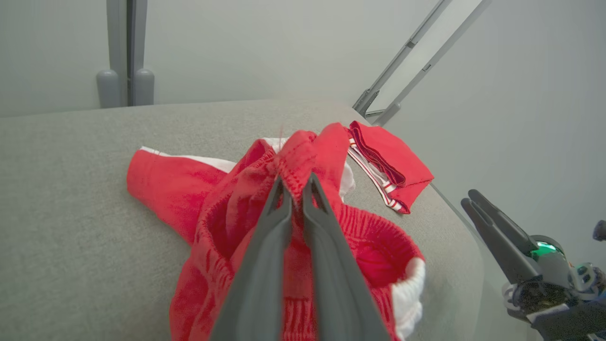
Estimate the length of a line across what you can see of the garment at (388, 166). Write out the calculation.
True span ≈ 18.4 cm
Edge pixels: (350, 124), (417, 197)
Span in the image = √((417 − 350)² + (197 − 124)²) = 99 px
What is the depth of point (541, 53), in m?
0.745
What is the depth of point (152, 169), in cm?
20.7
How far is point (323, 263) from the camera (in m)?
0.065
